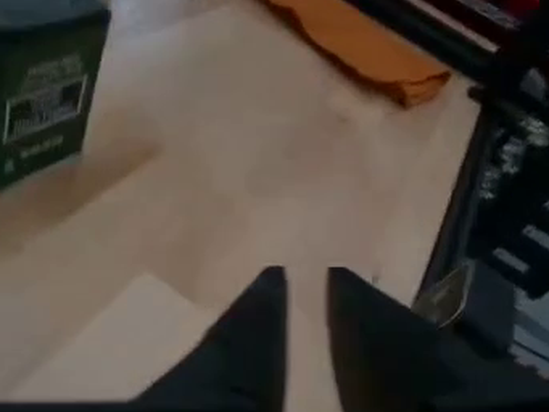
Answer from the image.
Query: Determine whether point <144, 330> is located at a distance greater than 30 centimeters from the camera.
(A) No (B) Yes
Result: A
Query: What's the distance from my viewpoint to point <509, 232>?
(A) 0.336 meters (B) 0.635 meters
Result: B
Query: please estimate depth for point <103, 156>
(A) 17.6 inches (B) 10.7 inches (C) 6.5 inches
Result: B
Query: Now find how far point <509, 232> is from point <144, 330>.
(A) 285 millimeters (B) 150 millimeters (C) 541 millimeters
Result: C
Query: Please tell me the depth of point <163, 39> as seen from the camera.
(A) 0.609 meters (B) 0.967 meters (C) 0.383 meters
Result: C
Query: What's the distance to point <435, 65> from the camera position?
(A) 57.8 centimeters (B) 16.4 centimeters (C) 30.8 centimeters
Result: A
